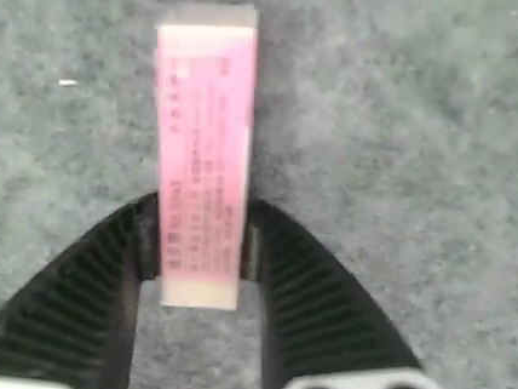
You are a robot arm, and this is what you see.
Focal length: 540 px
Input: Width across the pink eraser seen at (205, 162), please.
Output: Roughly 17 mm
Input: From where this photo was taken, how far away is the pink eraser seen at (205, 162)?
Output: Roughly 102 mm
